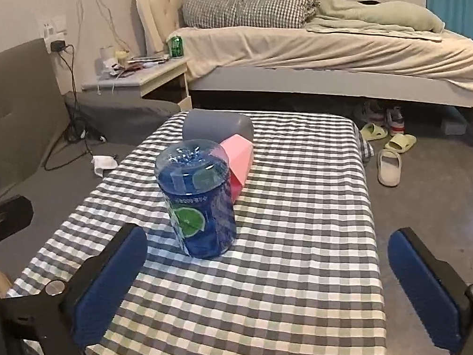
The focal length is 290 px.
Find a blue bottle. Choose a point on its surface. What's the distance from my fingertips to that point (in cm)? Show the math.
Where the fingertips would meet: at (270, 222), depth: about 12.9 cm
Blue bottle: at (192, 172), depth: about 25.0 cm
Ahead = object depth - fingertip depth = 25.0 - 12.9 = 12.1 cm
Right of the fingertips: about -6.8 cm
Down from the fingertips: about -1.0 cm
Total distance = sqrt(ahead^2 + right^2 + down^2) = sqrt(12.1^2 + (-6.8)^2 + (-1.0)^2) = 13.9 cm
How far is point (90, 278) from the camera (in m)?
0.065
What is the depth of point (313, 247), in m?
0.296
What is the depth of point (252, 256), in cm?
28.8
